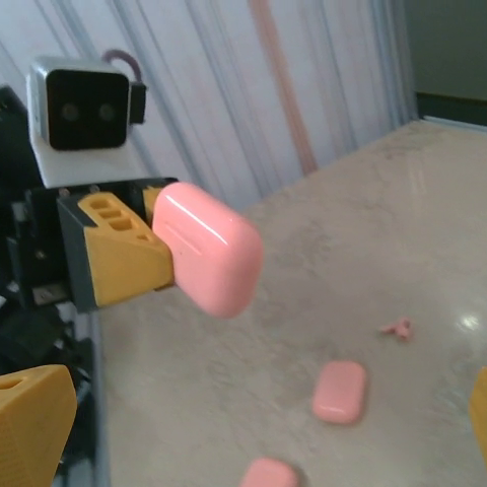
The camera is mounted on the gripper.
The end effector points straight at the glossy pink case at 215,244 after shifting 2 cm to the left and 1 cm up.
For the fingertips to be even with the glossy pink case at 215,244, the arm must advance 6 cm.
